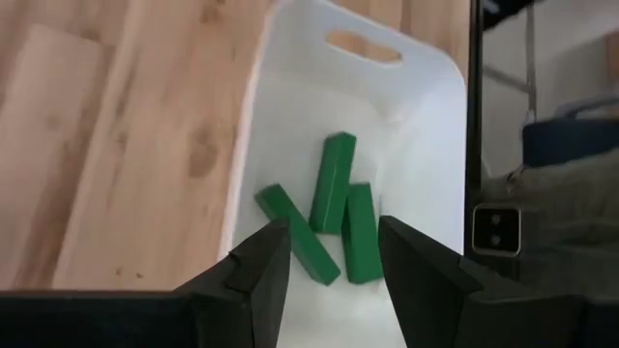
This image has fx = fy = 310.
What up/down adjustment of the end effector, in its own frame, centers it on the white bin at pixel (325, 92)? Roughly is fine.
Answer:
Move 3 cm up.
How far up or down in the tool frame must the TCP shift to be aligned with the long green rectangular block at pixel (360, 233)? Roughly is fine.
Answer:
Move the gripper 6 cm down.
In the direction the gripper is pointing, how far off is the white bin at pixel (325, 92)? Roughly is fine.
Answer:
Something like 17 cm.
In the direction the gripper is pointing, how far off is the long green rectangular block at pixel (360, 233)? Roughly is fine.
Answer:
Something like 11 cm.
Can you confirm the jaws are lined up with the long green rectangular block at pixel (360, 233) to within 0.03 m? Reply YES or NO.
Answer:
NO.
